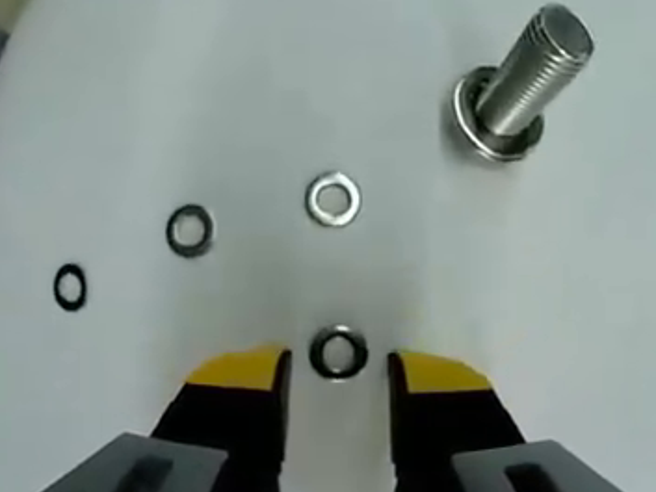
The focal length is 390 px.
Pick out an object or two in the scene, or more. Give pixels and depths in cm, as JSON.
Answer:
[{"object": "bolt", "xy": [523, 84], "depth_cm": 9.4}, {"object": "washer", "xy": [341, 355], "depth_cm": 13.0}, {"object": "table", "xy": [274, 8], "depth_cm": 14.8}]

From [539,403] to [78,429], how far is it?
17.9 centimetres

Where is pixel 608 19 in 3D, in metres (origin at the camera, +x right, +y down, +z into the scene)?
(0.157, -0.116, 0.148)

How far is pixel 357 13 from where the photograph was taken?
0.147m

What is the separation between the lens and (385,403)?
127 millimetres

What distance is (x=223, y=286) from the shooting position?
133mm

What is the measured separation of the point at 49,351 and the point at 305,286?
11.1 cm

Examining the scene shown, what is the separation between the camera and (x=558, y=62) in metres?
0.078

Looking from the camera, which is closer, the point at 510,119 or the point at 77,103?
the point at 510,119

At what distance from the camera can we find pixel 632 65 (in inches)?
5.69

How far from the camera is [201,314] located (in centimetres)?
13.1

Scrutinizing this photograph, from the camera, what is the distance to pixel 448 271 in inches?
5.24

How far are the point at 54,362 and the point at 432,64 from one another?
0.198m

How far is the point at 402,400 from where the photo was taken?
8.8 centimetres

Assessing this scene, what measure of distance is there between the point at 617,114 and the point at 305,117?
146 millimetres

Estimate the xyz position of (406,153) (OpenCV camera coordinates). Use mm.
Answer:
(29, -33, 139)

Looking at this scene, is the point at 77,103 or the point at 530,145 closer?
the point at 530,145
